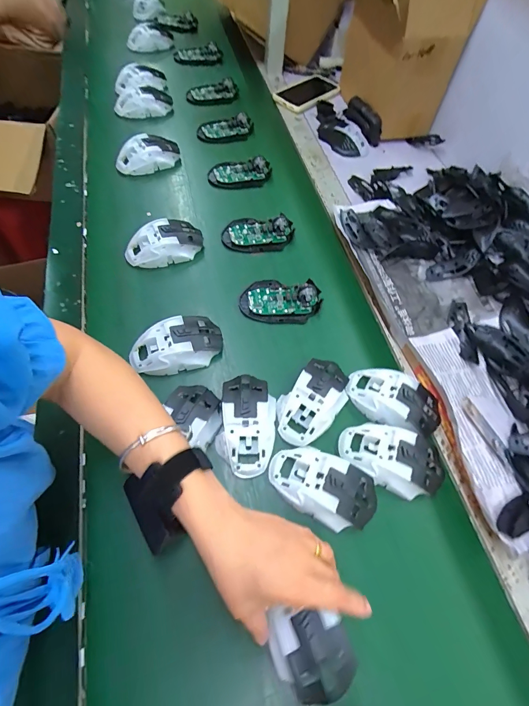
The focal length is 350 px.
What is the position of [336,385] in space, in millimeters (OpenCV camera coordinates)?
(87, 39, 419)

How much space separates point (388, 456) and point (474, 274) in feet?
1.100

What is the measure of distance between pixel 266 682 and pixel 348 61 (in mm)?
1060

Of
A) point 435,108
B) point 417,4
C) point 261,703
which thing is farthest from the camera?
point 435,108

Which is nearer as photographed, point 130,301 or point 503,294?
point 503,294

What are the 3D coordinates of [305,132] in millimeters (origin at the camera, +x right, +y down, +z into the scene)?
(87, -472, 743)

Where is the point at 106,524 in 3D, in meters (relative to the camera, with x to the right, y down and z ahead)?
(-0.179, 0.195, 0.395)

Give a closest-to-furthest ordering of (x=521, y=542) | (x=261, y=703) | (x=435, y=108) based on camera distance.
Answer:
(x=261, y=703) < (x=521, y=542) < (x=435, y=108)

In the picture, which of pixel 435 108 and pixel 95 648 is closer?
pixel 95 648

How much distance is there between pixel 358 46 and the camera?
71.3cm

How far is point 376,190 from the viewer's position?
65.4cm

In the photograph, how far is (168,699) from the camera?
0.345 m

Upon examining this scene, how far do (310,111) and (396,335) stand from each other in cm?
60.1

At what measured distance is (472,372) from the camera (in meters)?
0.477

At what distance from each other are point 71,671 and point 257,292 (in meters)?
0.446

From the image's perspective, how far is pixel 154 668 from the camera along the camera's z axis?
1.176 ft

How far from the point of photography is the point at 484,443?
42.4 cm

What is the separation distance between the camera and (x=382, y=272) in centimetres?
54.8

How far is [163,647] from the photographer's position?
1.208ft

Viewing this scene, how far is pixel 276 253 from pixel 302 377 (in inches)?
9.71

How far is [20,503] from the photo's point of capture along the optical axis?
0.242 metres

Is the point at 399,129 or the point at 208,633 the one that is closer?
the point at 208,633

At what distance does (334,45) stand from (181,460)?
1067 mm
